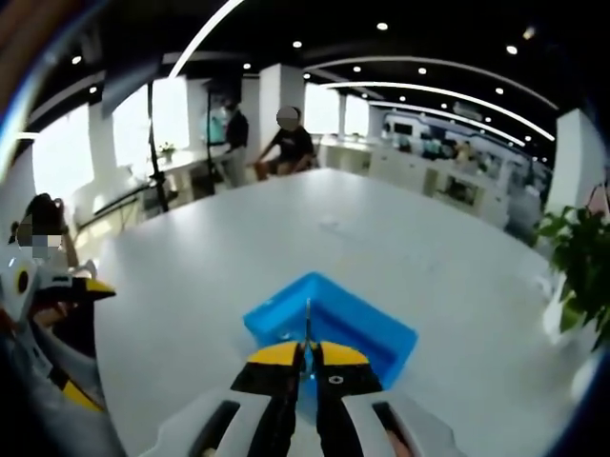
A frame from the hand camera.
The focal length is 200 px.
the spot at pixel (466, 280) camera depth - 339 mm.
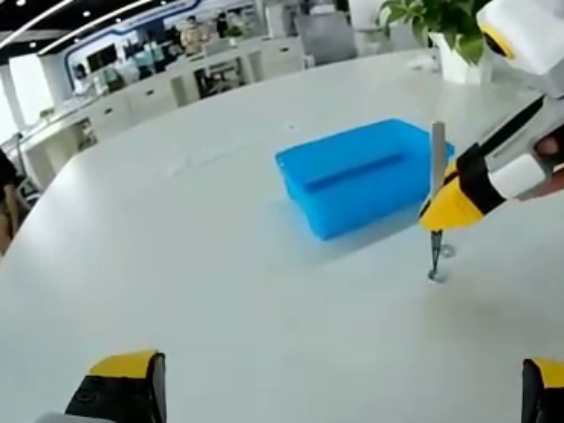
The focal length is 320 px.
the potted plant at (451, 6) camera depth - 513 mm.
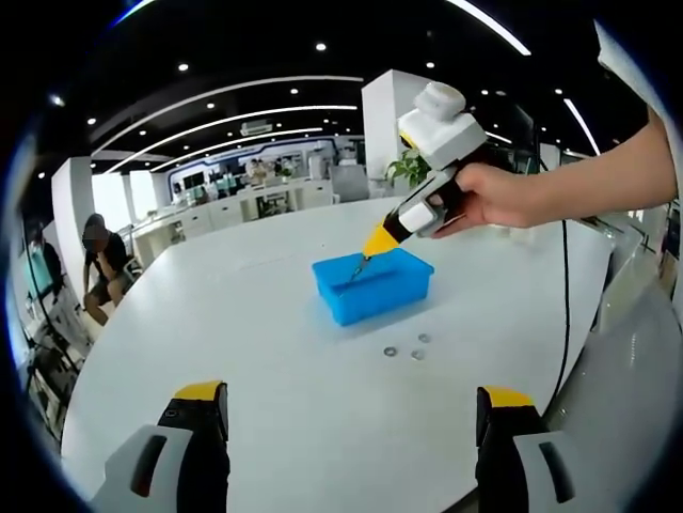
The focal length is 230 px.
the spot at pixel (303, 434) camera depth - 177 mm.
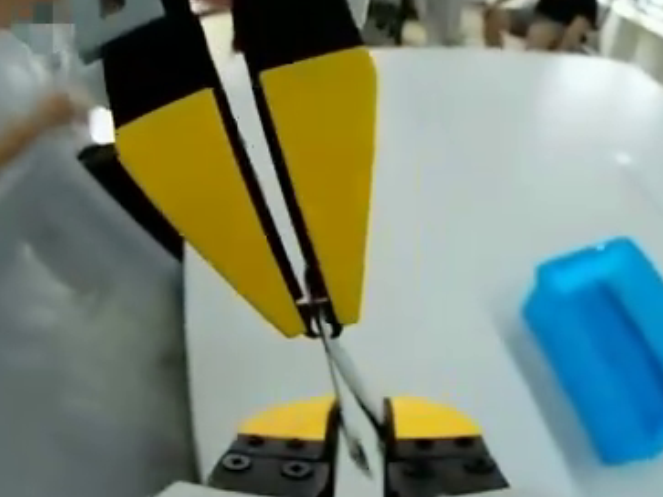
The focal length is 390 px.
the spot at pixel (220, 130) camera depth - 73 mm.
